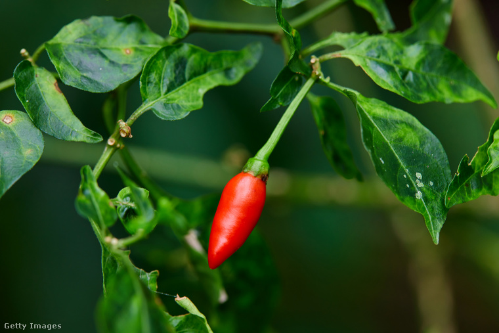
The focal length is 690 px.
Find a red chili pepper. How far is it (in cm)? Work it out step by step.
Position in the image: (236, 216)
Edges: (211, 268), (253, 175)
Size in pixels = √((253 - 211)² + (268 - 175)²) = 102 px
Physical size ≈ 2.5 cm
Depth = focal length × physical size / size in pixels = 690 × 2.5 / 102 = 16.9 cm
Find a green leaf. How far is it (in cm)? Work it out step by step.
Position in the image: (417, 71)
Edges: (333, 54), (493, 97)
Size in pixels = √((493 - 333)² + (97 - 54)²) = 166 px
Physical size ≈ 4.3 cm
Depth = focal length × physical size / size in pixels = 690 × 4.3 / 166 = 17.9 cm
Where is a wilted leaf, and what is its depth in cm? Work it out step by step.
Position in the image: (48, 104)
Edges: (16, 67), (86, 142)
Size in pixels = √((86 - 16)² + (142 - 67)²) = 103 px
Physical size ≈ 2.5 cm
Depth = focal length × physical size / size in pixels = 690 × 2.5 / 103 = 16.7 cm
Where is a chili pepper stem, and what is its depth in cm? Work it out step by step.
Position in the image: (280, 127)
Edges: (247, 171), (315, 75)
Size in pixels = √((315 - 247)² + (171 - 75)²) = 118 px
Physical size ≈ 2.9 cm
Depth = focal length × physical size / size in pixels = 690 × 2.9 / 118 = 17.0 cm
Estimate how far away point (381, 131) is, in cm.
16.7
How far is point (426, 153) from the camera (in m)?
0.167
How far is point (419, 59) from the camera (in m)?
0.181
